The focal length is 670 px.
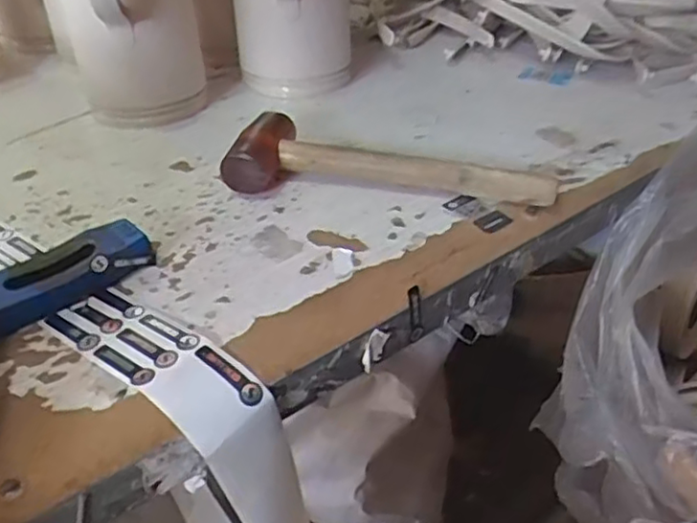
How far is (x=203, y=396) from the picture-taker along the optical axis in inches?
16.53

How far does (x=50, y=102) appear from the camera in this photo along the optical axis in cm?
81.7

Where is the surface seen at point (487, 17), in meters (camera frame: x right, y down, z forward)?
(0.186, -0.325, 0.889)

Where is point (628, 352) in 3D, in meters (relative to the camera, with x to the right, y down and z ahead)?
(0.251, 0.082, 0.598)

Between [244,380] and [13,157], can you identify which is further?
[13,157]

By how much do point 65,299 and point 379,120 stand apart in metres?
0.490

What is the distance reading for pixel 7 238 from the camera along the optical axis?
0.576 metres

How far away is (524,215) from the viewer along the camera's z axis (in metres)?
0.584

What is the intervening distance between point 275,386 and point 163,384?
7.2 cm

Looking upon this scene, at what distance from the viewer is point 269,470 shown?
0.469m

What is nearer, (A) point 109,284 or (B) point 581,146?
(A) point 109,284

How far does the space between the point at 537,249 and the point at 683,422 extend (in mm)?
191

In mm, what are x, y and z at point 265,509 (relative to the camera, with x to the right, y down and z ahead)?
(-59, 176, 476)

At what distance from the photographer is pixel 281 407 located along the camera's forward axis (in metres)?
0.456

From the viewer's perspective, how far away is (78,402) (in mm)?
414

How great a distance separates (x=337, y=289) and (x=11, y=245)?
11.30 inches

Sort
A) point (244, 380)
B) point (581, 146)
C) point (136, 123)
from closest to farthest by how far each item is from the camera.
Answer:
1. point (244, 380)
2. point (581, 146)
3. point (136, 123)

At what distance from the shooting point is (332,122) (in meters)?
0.822

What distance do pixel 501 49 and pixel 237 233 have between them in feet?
1.693

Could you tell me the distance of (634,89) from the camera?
815 millimetres

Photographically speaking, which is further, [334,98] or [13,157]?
[334,98]

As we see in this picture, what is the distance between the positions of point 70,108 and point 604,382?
0.663 m

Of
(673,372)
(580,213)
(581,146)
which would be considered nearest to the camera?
(580,213)
